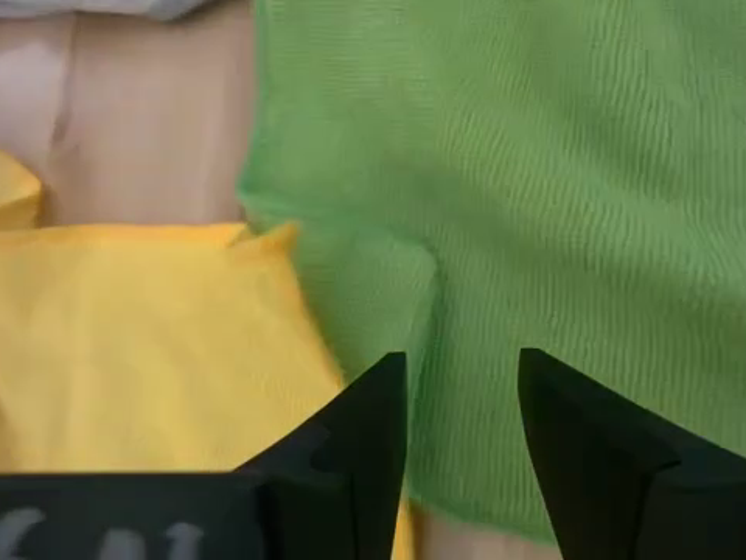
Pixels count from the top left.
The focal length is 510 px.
Pulling the green towel at pixel (586, 178) to centre it in the picture: is the leading edge its left or right side?
[A] left
[B] right

A

Which image direction, right or left, takes a centred tool away from the green towel at pixel (586, 178)?
[A] right
[B] left

B

